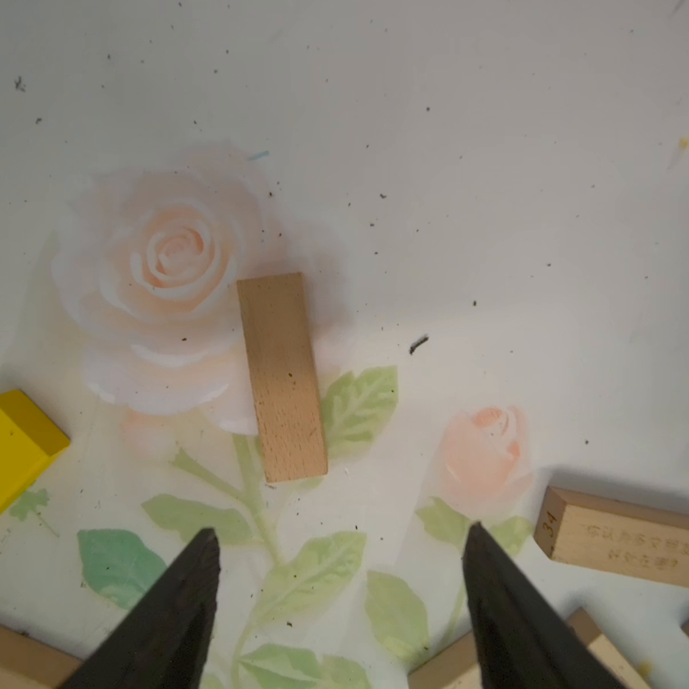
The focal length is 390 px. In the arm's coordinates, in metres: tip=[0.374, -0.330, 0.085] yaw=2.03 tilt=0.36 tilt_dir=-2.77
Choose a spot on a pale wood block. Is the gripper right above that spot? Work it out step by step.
Pale wood block: pixel (593, 532)
Going straight down, the gripper lands at: (340, 438)
Gap right in the image ≈ 0.106 m
Gap up in the image ≈ -0.034 m
Image right, in the arm's axes = (cos(yaw), sin(yaw)) = (cos(2.03), sin(2.03)) = (-0.443, 0.896)
Image up, in the arm's axes = (-sin(yaw), cos(yaw)) = (-0.896, -0.443)
Move = gap right × image right + gap up × image up = 0.106 × (-0.443, 0.896) + (-0.034) × (-0.896, -0.443) = (-0.016, 0.110) m
New position = tip + move = (0.374, -0.330) + (-0.016, 0.110) = (0.358, -0.220) m
Length of the move = √((-0.016)² + 0.110²) = 0.111 m
Lined up (within 0.02 m)? 0.111 ≥ 0.02, so no
